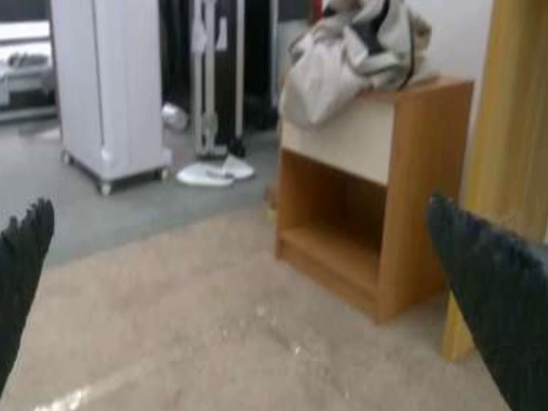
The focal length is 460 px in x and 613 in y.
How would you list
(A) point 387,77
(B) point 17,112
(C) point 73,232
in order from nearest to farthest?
(A) point 387,77 → (C) point 73,232 → (B) point 17,112

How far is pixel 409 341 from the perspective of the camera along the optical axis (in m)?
1.151

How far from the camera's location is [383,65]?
1.109 meters

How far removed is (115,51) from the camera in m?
1.833

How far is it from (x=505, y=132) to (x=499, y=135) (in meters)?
0.024

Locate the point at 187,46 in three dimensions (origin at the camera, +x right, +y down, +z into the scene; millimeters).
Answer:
(-453, -617, 2367)

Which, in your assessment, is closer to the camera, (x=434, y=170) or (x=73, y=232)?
(x=434, y=170)

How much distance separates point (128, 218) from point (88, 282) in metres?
0.425

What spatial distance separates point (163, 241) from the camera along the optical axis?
1.560 metres

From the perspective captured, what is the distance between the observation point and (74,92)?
2019mm

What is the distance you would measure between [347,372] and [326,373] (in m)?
0.046

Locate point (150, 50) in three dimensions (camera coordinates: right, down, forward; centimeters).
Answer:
(-53.0, -49.8, 193.1)

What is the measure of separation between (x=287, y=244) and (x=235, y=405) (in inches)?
21.39

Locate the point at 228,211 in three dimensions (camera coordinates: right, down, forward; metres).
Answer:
(-0.179, 0.018, 1.777)

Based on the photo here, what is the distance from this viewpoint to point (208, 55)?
221.6 cm

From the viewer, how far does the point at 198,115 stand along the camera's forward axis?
226.1 centimetres

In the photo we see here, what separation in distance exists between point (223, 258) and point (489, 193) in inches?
30.07

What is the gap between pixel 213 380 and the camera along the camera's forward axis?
0.997 m

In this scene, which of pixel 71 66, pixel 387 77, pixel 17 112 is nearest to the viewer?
pixel 387 77

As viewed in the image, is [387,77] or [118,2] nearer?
[387,77]

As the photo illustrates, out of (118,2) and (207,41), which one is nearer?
(118,2)

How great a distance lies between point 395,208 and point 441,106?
0.237 meters

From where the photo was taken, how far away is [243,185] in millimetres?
2040
